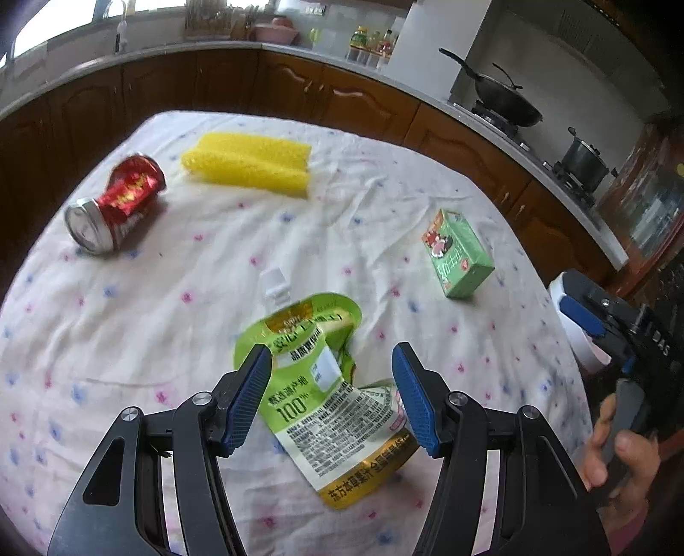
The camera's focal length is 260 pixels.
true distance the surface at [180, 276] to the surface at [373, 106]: 96.7 centimetres.
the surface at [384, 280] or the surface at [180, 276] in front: The surface at [180, 276].
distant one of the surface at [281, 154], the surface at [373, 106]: The surface at [373, 106].
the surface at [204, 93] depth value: 90.9 centimetres.
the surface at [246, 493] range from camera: 10.2 centimetres.
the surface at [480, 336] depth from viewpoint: 21.6 centimetres.
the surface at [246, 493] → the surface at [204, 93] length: 140.0 centimetres.
